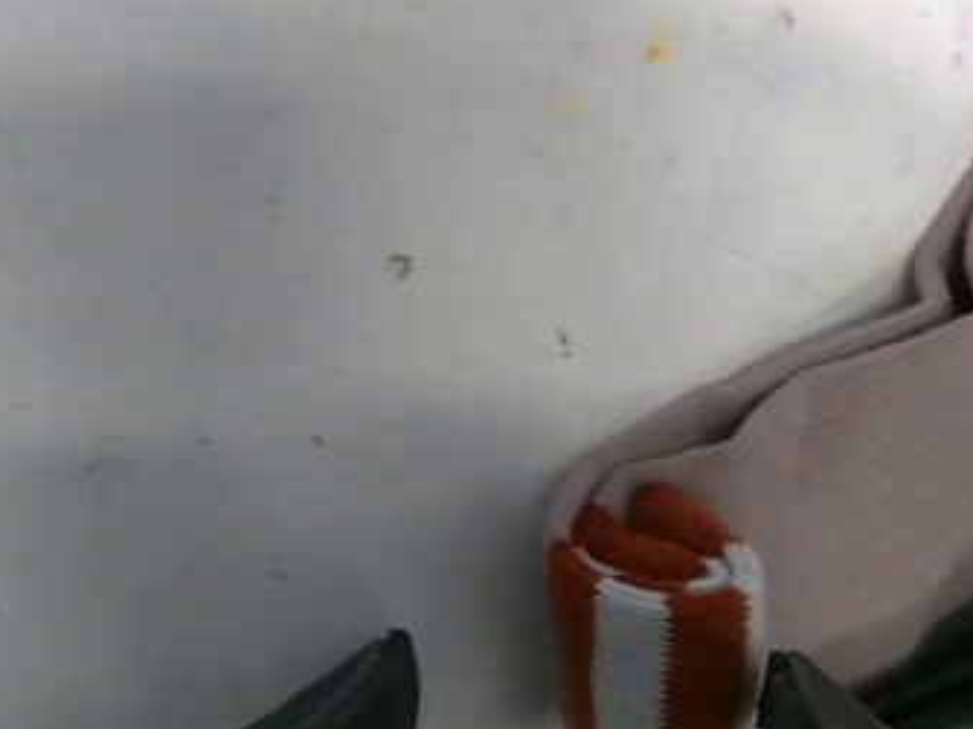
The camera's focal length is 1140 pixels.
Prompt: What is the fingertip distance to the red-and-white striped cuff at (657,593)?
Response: around 14 millimetres

